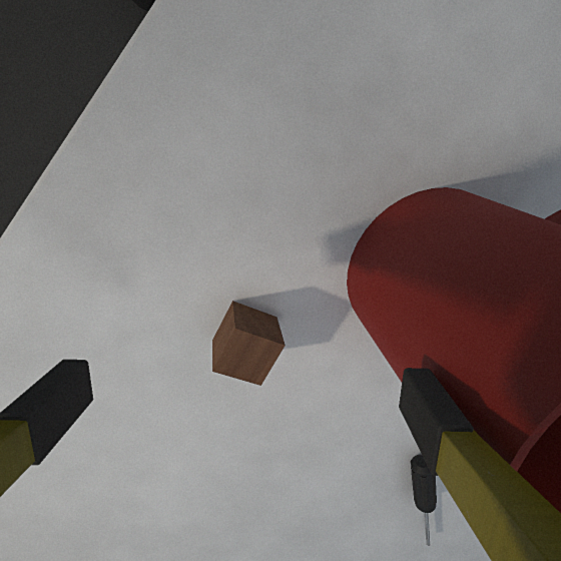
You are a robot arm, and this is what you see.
More than 9 inches between the camera and the mug located at (x=473, y=316)? Reply YES or NO. NO.
What's the 3D distance the mug located at (x=473, y=316) to the screwdriver located at (x=424, y=490)? Use a full sentence. In the real scene, the mug located at (x=473, y=316) and the screwdriver located at (x=424, y=490) are separated by 8.0 inches, point to point.
The screwdriver located at (x=424, y=490) is it farther from camera than the block located at (x=246, y=344)? Reply YES or NO. YES.
I want to know how far pixel (x=156, y=155) is from pixel (x=164, y=417). Use a full sentence. The actual distance between pixel (x=156, y=155) and pixel (x=164, y=417) is close to 5.5 inches.
